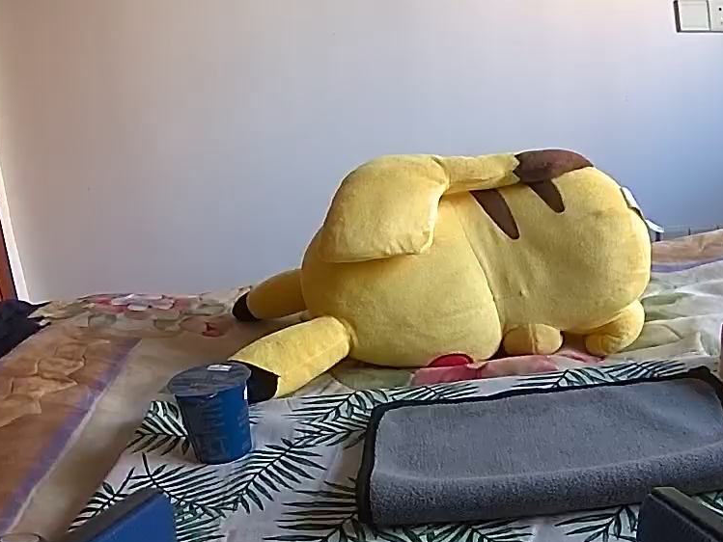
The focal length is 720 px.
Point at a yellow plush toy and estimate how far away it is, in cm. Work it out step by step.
Location: (429, 258)
Endpoints: (424, 155), (449, 354)
Size in pixels = sqrt((449 - 424)^2 + (354 - 155)^2) = 201 px
Actual size ≈ 21.0 cm
Depth = focal length * actual size / size in pixels = 720 * 21.0 / 201 = 75.2 cm
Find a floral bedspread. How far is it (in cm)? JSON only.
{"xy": [69, 416], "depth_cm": 64.4}
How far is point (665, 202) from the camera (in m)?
1.727
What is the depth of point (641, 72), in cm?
162.2
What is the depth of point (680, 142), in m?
1.674
